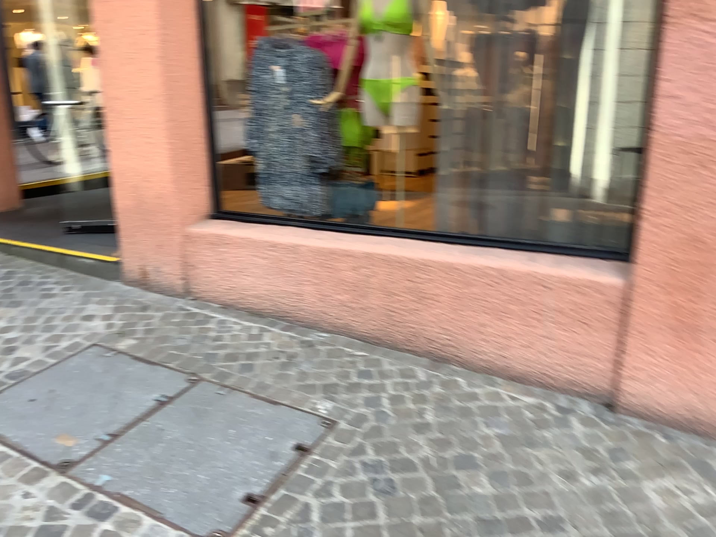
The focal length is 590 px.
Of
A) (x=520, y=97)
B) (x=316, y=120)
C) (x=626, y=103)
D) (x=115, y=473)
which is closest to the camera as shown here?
(x=115, y=473)

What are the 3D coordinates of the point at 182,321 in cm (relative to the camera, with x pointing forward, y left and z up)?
(323, 93, -29)

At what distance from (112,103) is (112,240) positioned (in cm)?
119

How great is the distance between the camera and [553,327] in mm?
2535

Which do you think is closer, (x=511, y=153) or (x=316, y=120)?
(x=511, y=153)

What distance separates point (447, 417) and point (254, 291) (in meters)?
1.38

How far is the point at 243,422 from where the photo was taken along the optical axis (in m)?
2.37

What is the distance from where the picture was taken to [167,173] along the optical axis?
332cm

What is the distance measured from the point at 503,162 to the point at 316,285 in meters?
1.12

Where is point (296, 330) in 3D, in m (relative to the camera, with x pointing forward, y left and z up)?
(3.14, 0.29, -0.32)

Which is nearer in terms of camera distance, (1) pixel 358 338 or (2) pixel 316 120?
(1) pixel 358 338

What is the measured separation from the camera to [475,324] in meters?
2.71

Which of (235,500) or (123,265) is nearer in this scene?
(235,500)

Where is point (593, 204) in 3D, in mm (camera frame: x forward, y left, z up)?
(2742, -1113, 299)

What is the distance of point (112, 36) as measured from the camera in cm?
331

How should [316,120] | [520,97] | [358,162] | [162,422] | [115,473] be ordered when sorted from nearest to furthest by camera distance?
[115,473] < [162,422] < [520,97] < [316,120] < [358,162]

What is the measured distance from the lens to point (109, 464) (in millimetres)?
2123

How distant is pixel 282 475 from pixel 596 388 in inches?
53.5

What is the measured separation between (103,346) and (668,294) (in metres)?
2.54

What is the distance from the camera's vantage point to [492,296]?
264 cm

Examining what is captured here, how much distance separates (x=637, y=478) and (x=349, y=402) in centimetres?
110

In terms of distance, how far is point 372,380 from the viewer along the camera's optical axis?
2656 millimetres

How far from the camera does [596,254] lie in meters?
2.65
